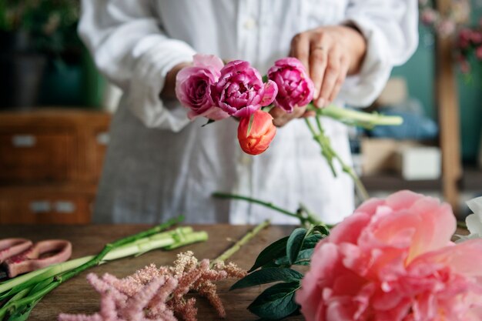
Any idea how wide the pink peony flower near (x=242, y=89) is in centimetres? Answer in JSON.
=> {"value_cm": 7.1}
What is the true 3D distance from the green leaf near (x=267, y=277) to the bunch of flowers near (x=259, y=98) in centimetres? Answer in JSON.
=> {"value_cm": 19.5}
